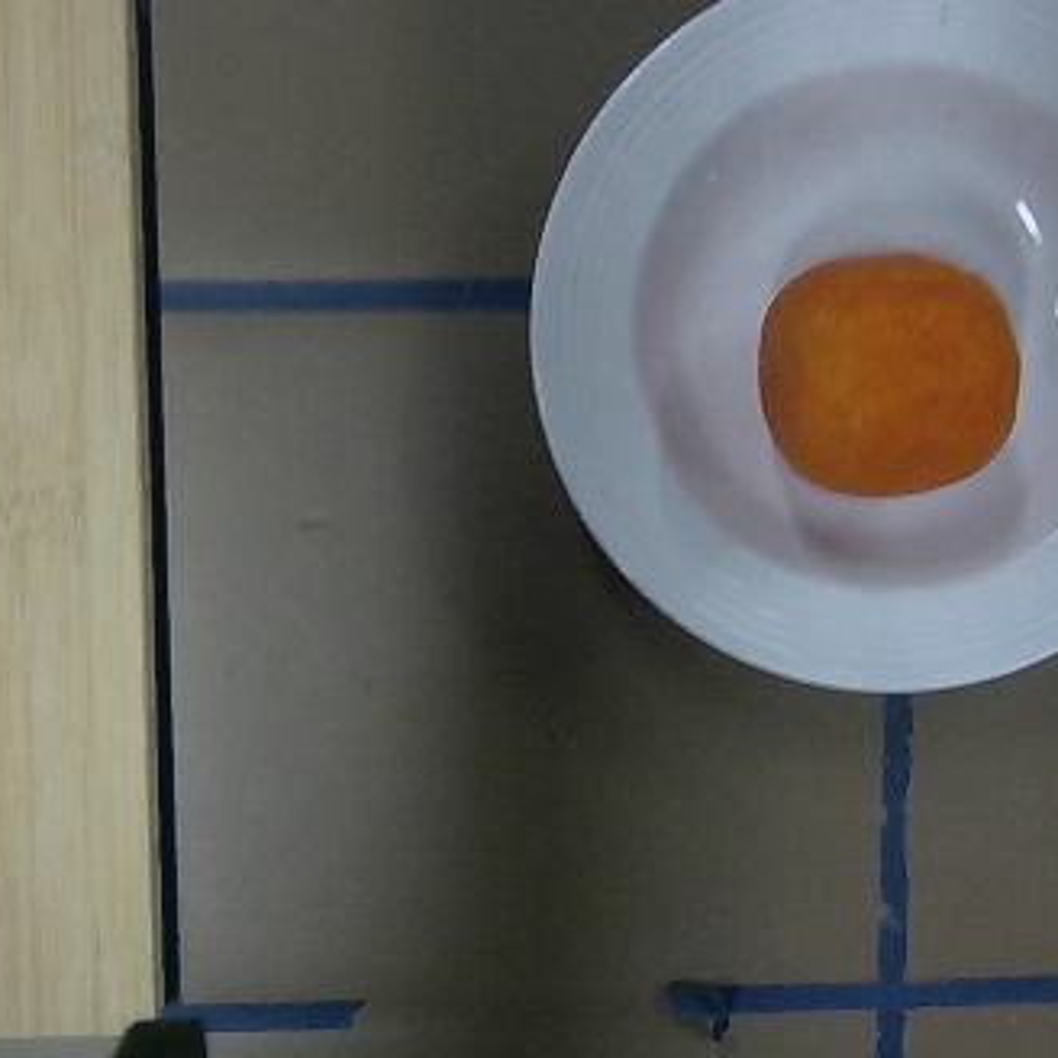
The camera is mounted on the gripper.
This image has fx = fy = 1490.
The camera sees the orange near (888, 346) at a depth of 40.9cm.
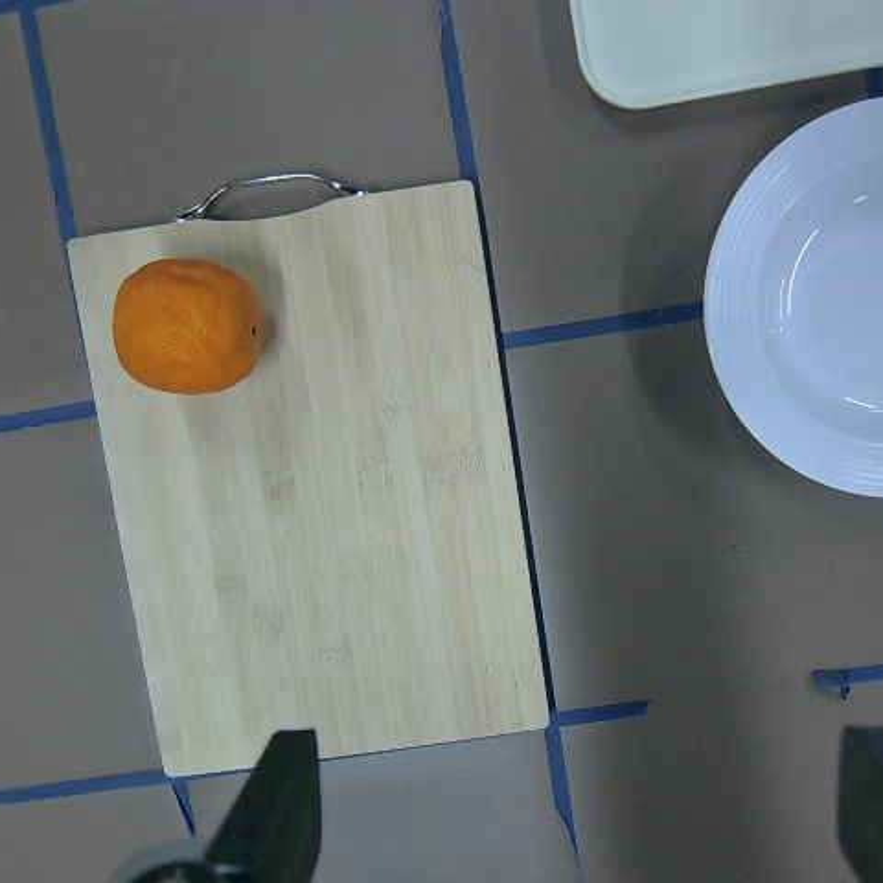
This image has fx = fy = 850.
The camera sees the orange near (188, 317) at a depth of 44.1cm.
